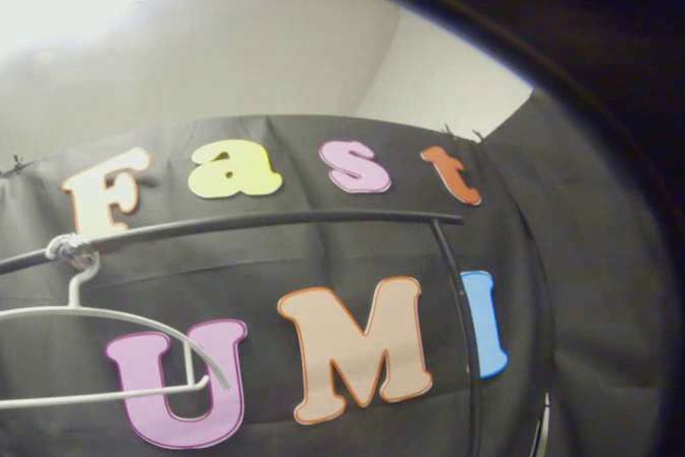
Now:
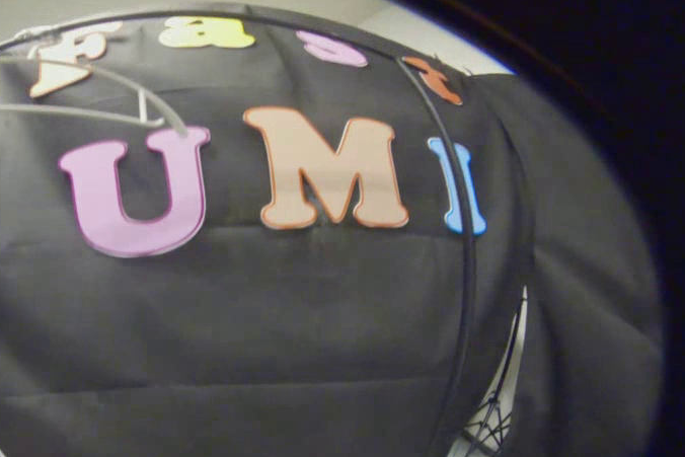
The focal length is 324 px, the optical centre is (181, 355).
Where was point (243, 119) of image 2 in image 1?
[277, 309]
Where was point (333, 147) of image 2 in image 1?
[362, 326]
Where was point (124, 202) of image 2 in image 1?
[169, 399]
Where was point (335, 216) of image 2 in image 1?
[363, 401]
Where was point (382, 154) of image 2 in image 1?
[408, 317]
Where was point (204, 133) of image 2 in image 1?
[241, 328]
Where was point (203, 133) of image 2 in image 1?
[240, 328]
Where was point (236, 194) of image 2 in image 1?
[271, 390]
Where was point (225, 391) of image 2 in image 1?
out of view
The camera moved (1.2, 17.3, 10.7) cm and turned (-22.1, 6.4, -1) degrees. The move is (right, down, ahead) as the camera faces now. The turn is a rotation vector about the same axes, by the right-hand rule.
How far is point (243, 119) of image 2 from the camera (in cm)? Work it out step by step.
In image 1: (277, 309)
Lens distortion: too large to triangulate
Depth by eye ≈ 45.8 cm
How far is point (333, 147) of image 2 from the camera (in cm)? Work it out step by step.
In image 1: (362, 326)
Lens distortion: too large to triangulate
Depth by eye ≈ 46.1 cm
